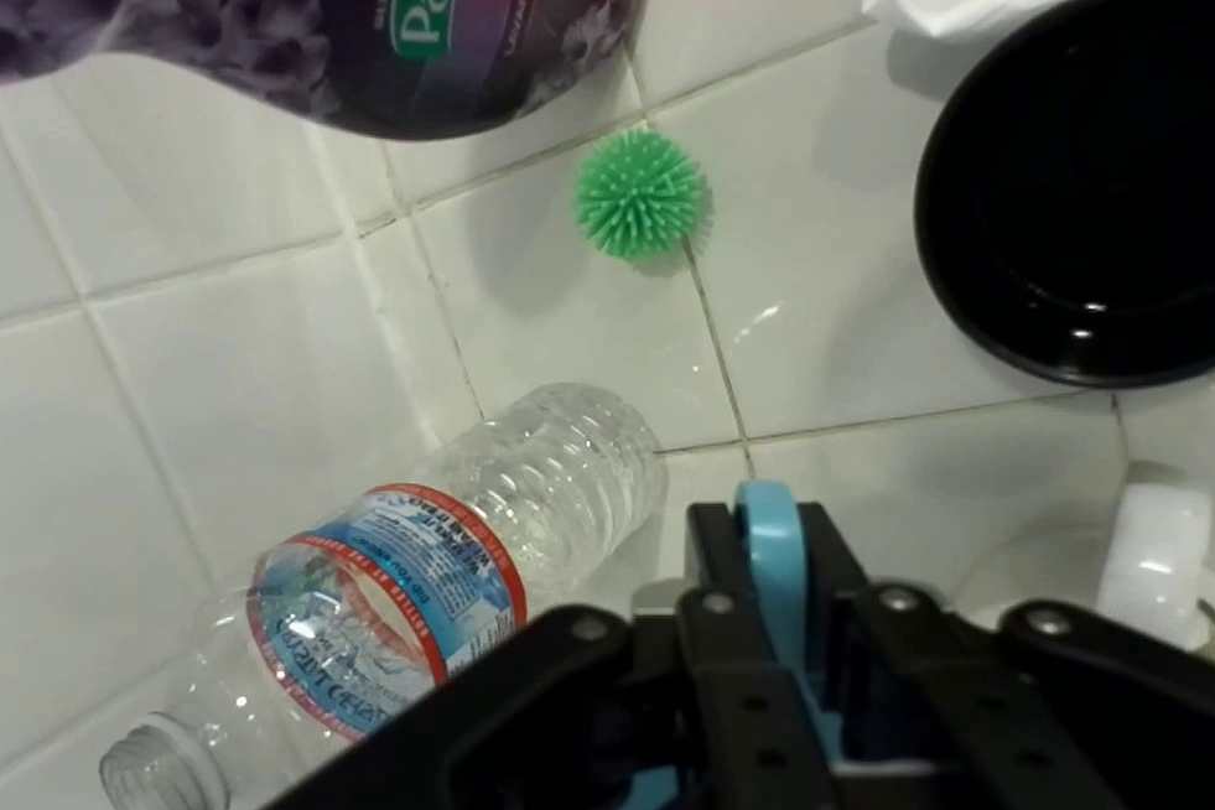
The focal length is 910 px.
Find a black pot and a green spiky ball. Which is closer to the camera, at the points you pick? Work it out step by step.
Black pot: pixel (1152, 177), depth: about 21.4 cm
Green spiky ball: pixel (639, 181), depth: about 26.6 cm
Compare the depths: 21.4 < 26.6
Answer: black pot
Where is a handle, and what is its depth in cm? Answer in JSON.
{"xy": [1157, 553], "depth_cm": 19.2}
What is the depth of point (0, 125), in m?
0.270
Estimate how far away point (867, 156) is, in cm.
25.8
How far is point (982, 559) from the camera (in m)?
0.284
